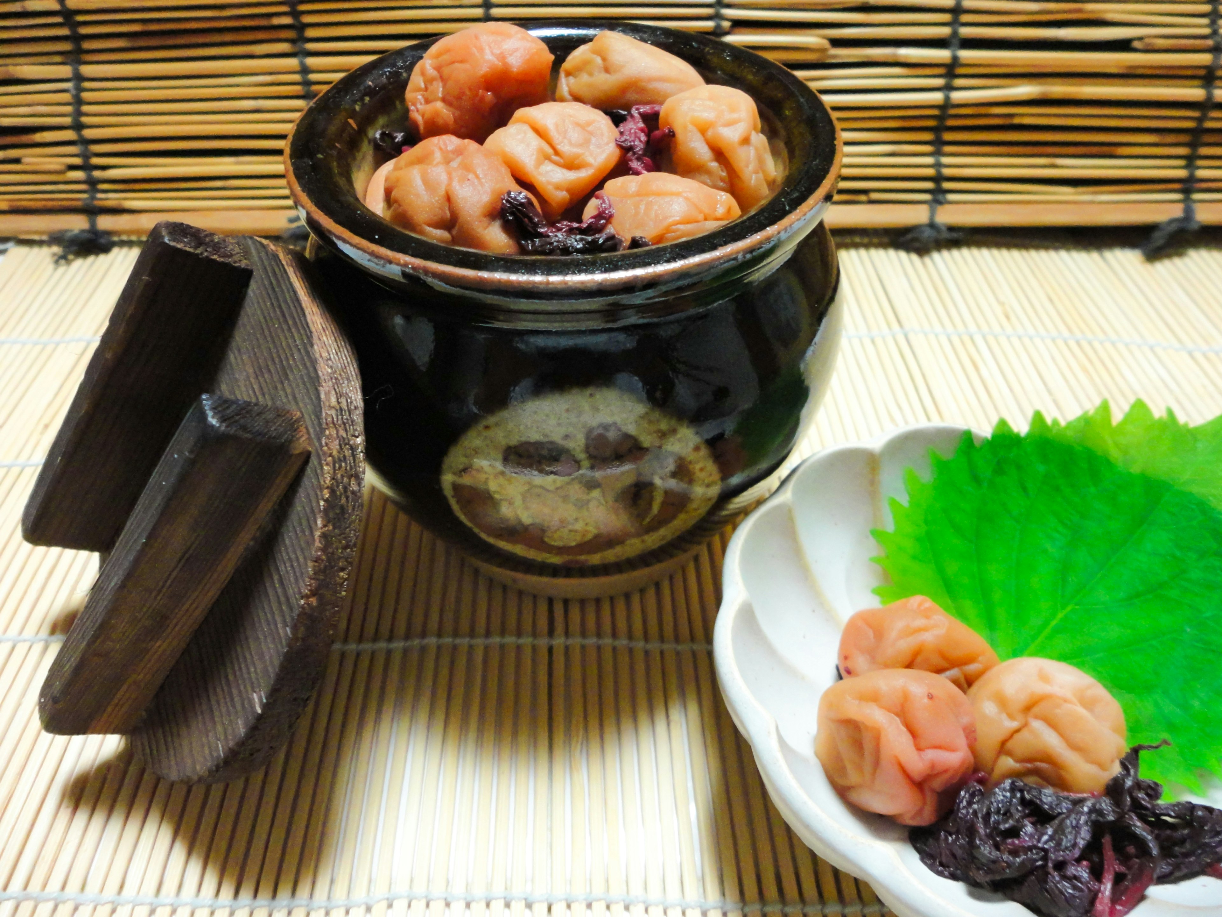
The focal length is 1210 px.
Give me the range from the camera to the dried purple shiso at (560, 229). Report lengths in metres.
0.25 m

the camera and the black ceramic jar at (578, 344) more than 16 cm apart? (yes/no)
yes

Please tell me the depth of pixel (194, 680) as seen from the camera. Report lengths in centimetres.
24 cm

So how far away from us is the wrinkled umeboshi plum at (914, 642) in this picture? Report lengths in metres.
0.25 m

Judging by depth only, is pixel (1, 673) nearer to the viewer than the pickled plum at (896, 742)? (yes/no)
no

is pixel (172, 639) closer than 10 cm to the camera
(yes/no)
no

